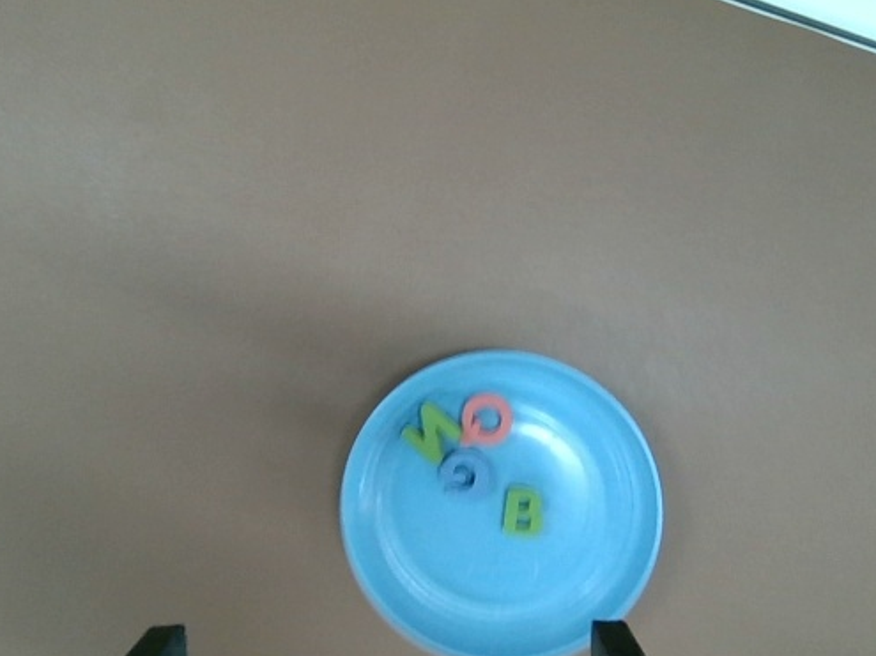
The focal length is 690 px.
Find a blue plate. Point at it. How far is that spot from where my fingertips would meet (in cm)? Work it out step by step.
Where the fingertips would meet: at (389, 633), depth ~ 16.4 cm
Blue plate: at (503, 495), depth ~ 44.1 cm
Forward = object depth - fingertip depth = 44.1 - 16.4 = 27.7 cm
Right of the fingertips ~ 5.5 cm
Down from the fingertips ~ 1.2 cm
Total distance = sqrt(forward**2 + right**2 + down**2) = sqrt(27.7**2 + 5.5**2 + 1.2**2) = 28.3 cm
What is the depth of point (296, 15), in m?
0.444
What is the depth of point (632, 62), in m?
0.423
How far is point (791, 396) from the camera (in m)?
0.424
